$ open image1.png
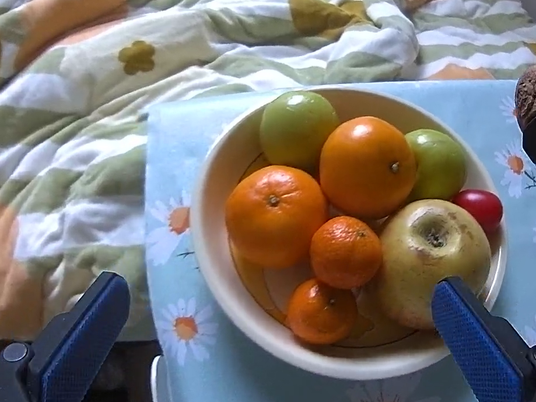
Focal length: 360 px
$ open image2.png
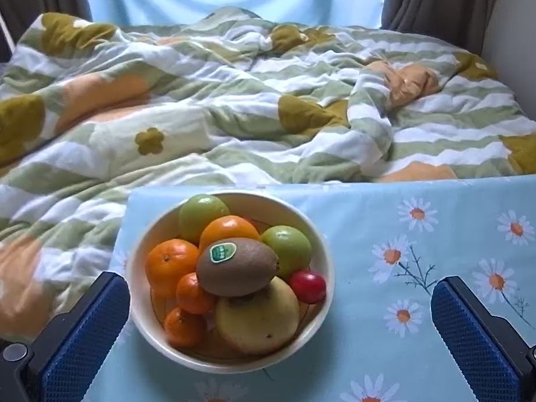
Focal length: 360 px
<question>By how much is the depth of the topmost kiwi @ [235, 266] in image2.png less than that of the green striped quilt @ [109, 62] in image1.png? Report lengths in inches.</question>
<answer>11.2 inches</answer>
